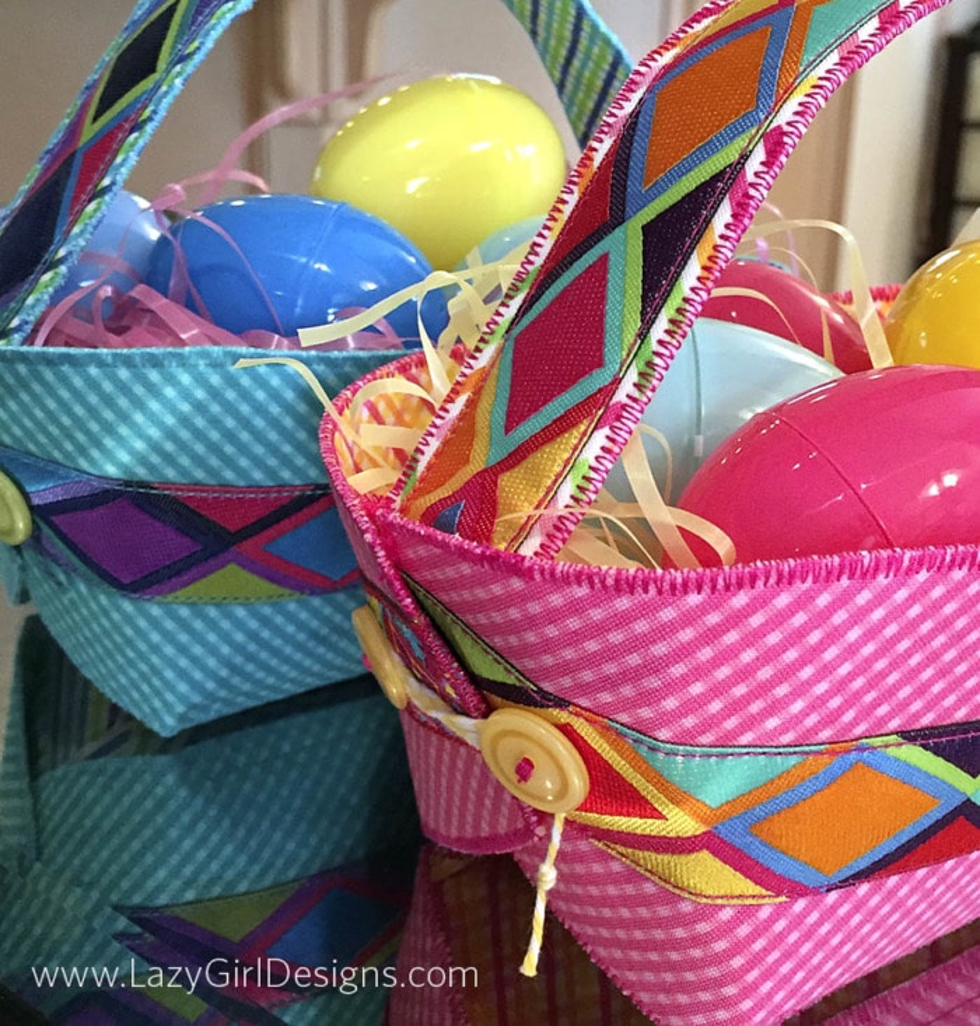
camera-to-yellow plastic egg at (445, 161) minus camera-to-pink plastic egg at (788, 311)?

Roughly 7.0 cm.

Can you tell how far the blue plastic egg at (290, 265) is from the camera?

Estimated at 34.0 cm.

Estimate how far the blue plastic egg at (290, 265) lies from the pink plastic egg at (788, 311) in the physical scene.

That's roughly 9.7 cm.

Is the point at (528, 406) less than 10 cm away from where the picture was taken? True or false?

false

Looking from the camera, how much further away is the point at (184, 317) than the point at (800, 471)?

Roughly 8.8 cm farther from the camera.

